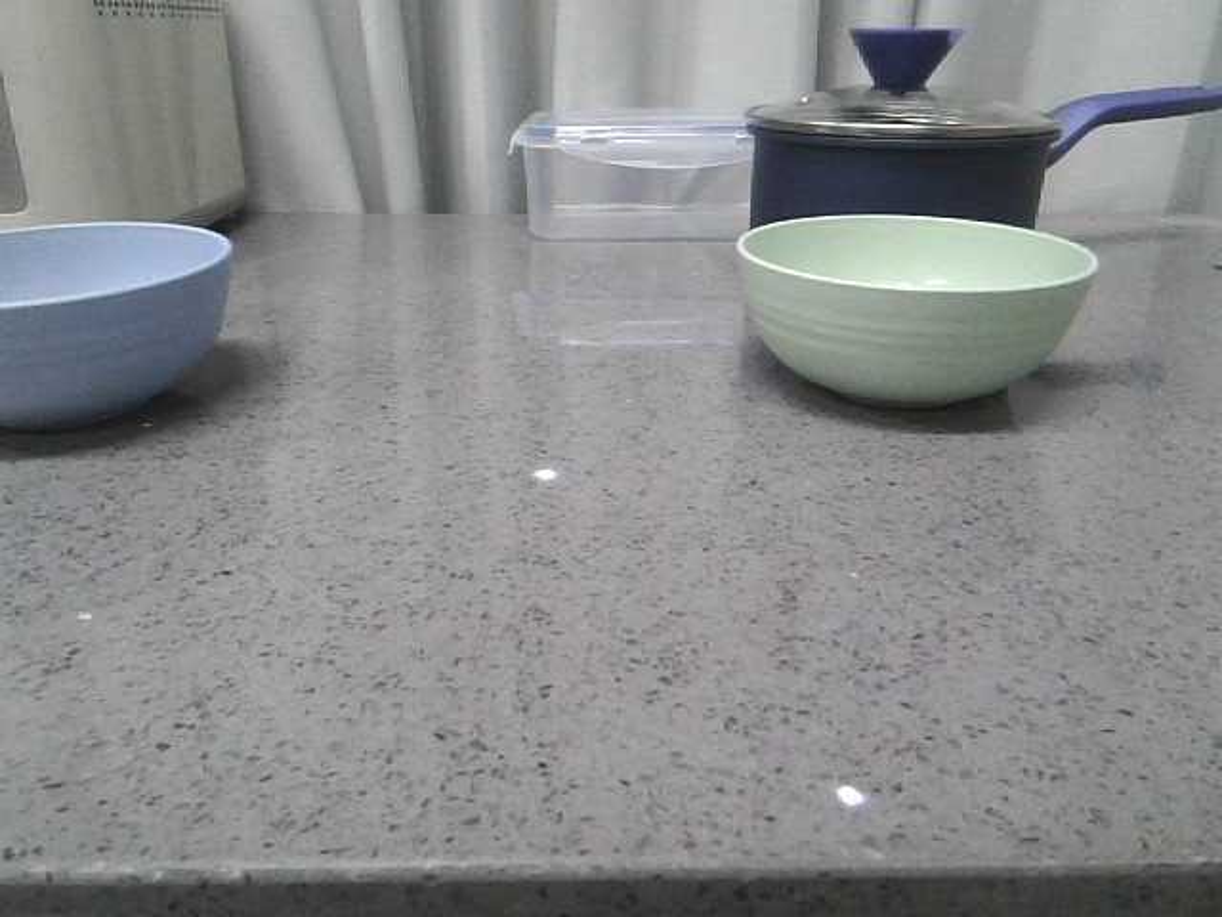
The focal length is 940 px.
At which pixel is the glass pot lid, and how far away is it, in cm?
(900, 60), 50.4 cm
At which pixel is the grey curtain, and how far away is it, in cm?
(327, 86), 72.1 cm
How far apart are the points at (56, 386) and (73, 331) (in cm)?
2.2
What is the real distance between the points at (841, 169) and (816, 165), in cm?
1.4
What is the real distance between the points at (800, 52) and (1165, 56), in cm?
28.4
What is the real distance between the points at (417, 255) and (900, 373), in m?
0.53
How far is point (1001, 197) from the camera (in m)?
0.48
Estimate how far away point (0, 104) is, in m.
0.48
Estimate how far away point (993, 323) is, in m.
0.32
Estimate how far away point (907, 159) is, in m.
0.47
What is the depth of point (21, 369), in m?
0.30
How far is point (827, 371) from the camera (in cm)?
34.5
